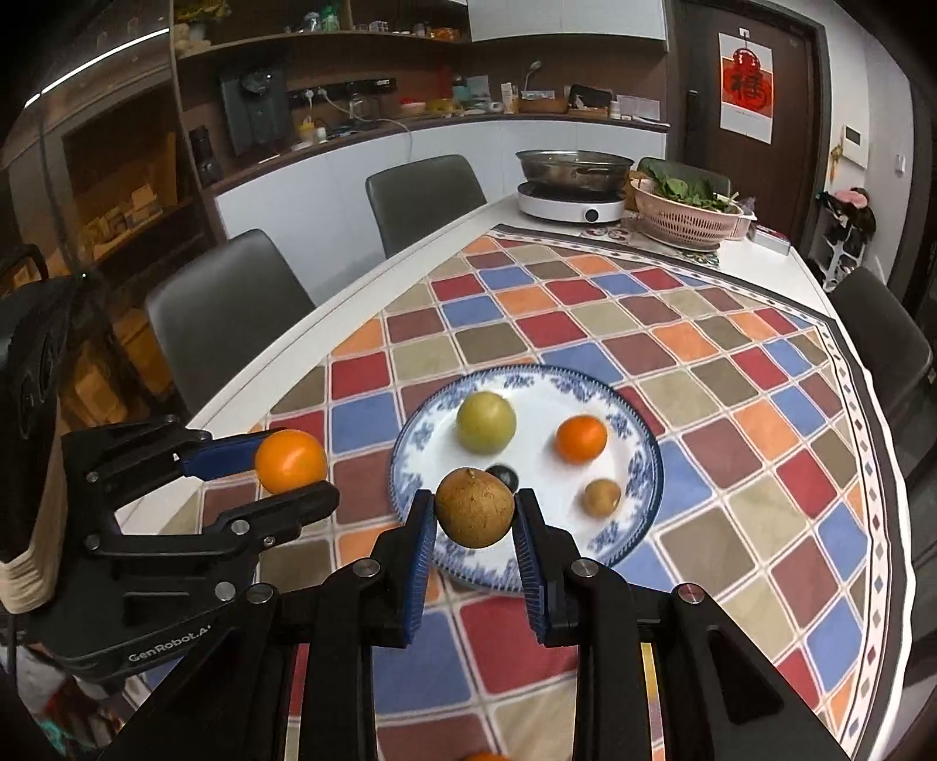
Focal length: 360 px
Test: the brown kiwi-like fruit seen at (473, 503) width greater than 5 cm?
no

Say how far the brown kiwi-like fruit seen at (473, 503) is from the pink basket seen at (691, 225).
67.4 cm

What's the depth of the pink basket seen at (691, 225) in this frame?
51.7 cm

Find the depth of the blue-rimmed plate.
33.4 cm

